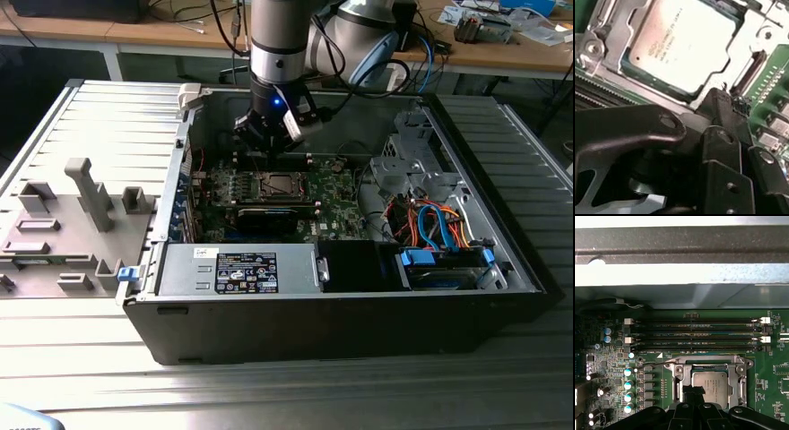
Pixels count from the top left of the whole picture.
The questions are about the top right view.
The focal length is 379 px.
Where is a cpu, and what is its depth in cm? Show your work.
Location: (680, 38)
Opposite edges: (644, 21), (724, 66)
Span in the image = √((724 - 644)² + (66 - 21)²) = 92 px
True span ≈ 4.4 cm
Depth = focal length × true span / span in the image = 379 × 4.4 / 92 = 18.1 cm
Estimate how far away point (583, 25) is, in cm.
18.3
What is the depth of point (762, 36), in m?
0.18
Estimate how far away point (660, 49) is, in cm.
18.0
